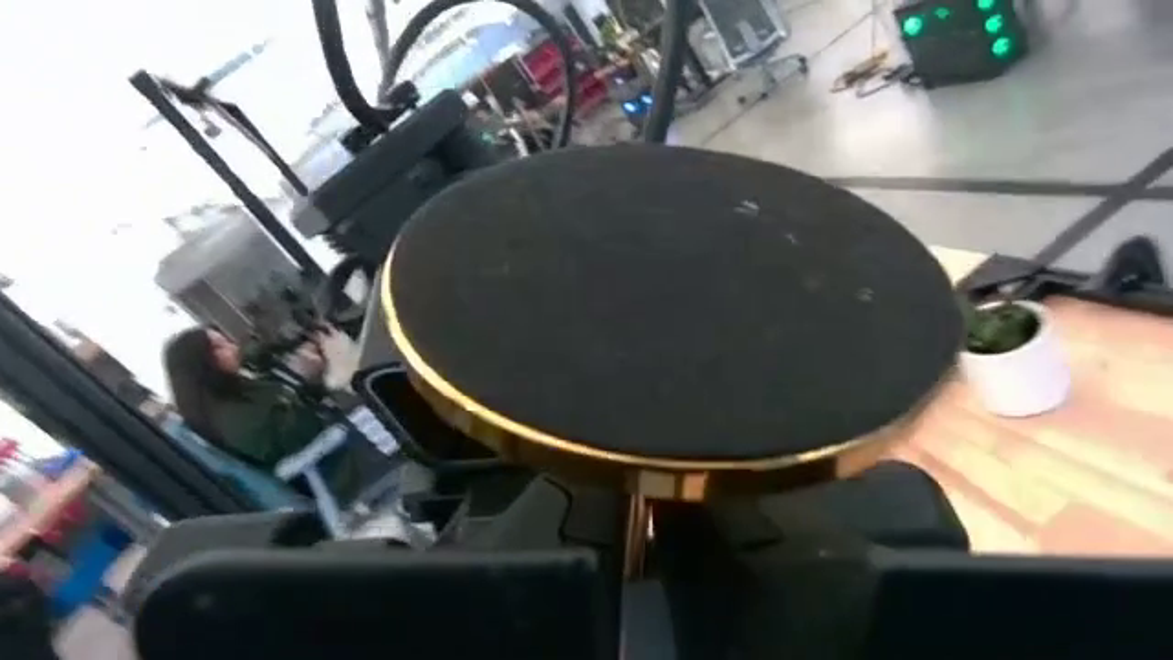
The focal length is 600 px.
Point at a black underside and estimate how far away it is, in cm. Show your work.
Pixel: (668, 312)
Endpoints: (388, 283), (960, 321)
Size in the image = √((960 - 388)² + (321 - 283)²) = 573 px
Real size ≈ 7.0 cm
Distance from the camera = focal length · real size / size in the image = 600 · 7.0 / 573 = 7.3 cm
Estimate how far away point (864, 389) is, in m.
0.064
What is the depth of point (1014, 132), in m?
2.539
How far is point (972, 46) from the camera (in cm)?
308.5
